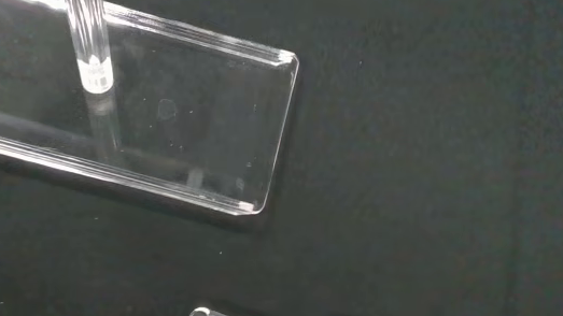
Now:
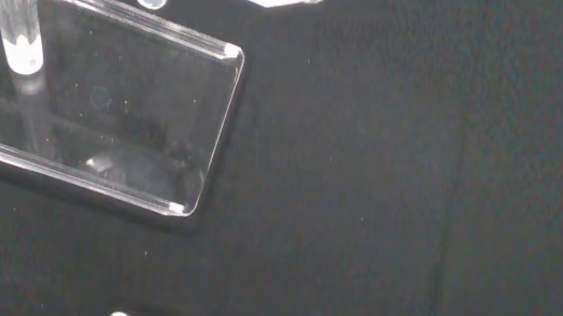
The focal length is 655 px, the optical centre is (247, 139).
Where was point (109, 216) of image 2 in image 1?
[183, 219]
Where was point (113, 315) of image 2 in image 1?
[196, 310]
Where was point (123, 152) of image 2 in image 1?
[191, 158]
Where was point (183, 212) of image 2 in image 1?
[253, 210]
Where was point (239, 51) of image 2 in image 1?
[293, 56]
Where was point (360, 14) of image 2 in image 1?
[406, 13]
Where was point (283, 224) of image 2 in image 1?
[351, 216]
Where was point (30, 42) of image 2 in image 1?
[101, 61]
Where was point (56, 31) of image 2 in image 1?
[124, 53]
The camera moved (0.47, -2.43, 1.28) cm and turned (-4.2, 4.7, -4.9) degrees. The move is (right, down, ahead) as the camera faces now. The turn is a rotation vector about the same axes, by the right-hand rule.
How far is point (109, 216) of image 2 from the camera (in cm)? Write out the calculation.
In image 1: (183, 219)
Lens distortion: small
With the camera's turn undone = (183, 219) rotated by (4.2, -4.7, 4.9) degrees = (124, 163)
Shift in y = 163 - 216 = -53 px
Pixels from centre = 163 - 139 = 24 px
Depth = (focal length * move down - pixels from centre * move ahead) / shift = (655 * (-2.43) - 24 * 1.28) / (-53) = (-1591.65 - 30.72) / (-53) = -1622.37 / (-53) = 30.6 cm
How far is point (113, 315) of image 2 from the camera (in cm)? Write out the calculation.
In image 1: (196, 310)
Lens distortion: small
With the camera's turn undone = (196, 310) rotated by (4.2, -4.7, 4.9) degrees = (130, 254)
Shift in y = 254 - 315 = -61 px
Pixels from centre = 254 - 139 = 115 px
Depth = (focal length * move down - pixels from centre * move ahead) / shift = (655 * (-2.43) - 115 * 1.28) / (-61) = (-1591.65 - 147.2) / (-61) = -1738.85 / (-61) = 28.5 cm
